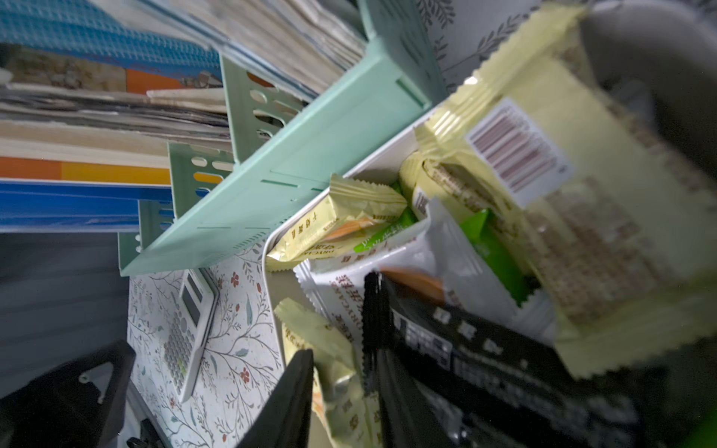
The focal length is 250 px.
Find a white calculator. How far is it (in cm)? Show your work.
Position in the image: (190, 324)
Endpoints: (174, 384), (204, 271)
Span in pixels = √((204 - 174)² + (384 - 271)²) = 117 px
True span ≈ 16.0 cm
Depth = focal length · true span / span in pixels = 250 · 16.0 / 117 = 34.2 cm
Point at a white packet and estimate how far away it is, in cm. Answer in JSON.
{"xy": [431, 249], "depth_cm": 8.7}
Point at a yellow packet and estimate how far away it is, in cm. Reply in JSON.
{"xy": [359, 206], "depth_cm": 11.7}
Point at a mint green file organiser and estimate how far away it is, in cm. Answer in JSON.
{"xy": [392, 87], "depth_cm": 8.6}
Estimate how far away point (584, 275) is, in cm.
6.2
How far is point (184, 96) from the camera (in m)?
0.137
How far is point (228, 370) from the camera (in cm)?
29.1
